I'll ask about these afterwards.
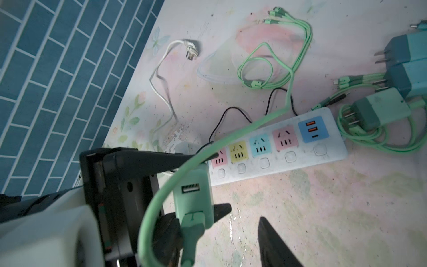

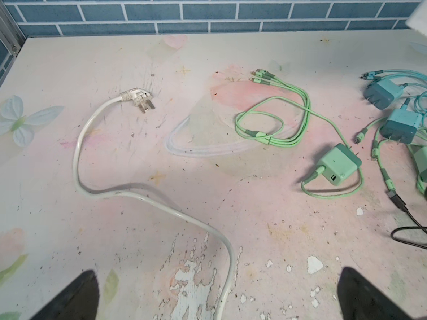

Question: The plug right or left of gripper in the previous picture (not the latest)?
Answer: right

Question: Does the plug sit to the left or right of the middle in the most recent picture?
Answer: left

